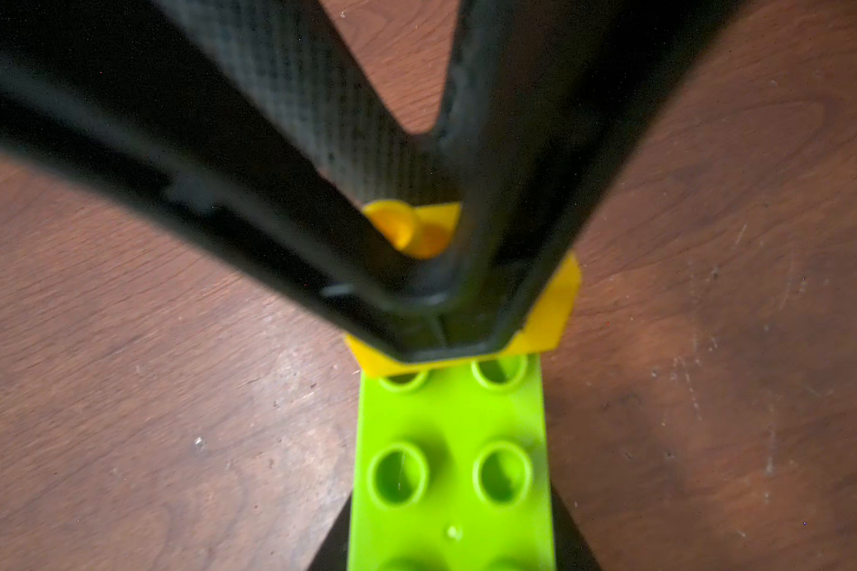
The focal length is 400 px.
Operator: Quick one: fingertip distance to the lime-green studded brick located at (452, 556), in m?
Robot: 0.033 m in a straight line.
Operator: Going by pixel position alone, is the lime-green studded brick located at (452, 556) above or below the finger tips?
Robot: In the image, the lime-green studded brick located at (452, 556) is below the finger tips.
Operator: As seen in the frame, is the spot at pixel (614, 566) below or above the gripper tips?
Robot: The spot at pixel (614, 566) appears below the gripper tips in the frame.
